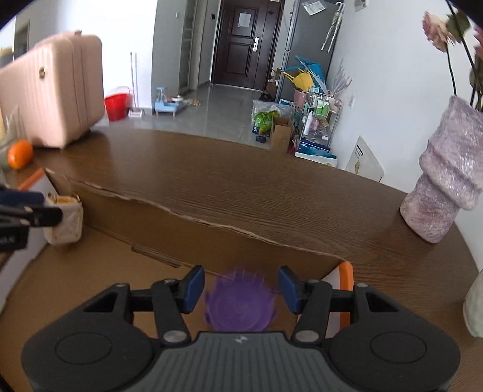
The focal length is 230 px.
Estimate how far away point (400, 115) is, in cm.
71.9
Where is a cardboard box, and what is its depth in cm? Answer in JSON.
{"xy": [282, 130], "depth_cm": 187.0}
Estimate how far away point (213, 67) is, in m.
3.676
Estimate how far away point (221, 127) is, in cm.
235.9
